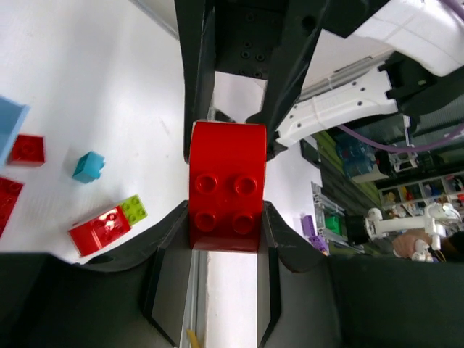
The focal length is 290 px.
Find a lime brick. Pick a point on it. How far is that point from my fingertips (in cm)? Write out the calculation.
Where the fingertips would meet: pixel (220, 208), depth ~ 14.9 cm
Lime brick: pixel (134, 210), depth ~ 35.5 cm
Ahead = object depth - fingertip depth = 35.5 - 14.9 = 20.6 cm
Right of the fingertips ~ -11.6 cm
Down from the fingertips ~ 2.6 cm
Distance = sqrt(ahead**2 + right**2 + down**2) = sqrt(20.6**2 + (-11.6)**2 + 2.6**2) = 23.8 cm
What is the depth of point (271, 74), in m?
0.142
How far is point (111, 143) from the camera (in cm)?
41.9
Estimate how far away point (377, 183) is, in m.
5.501
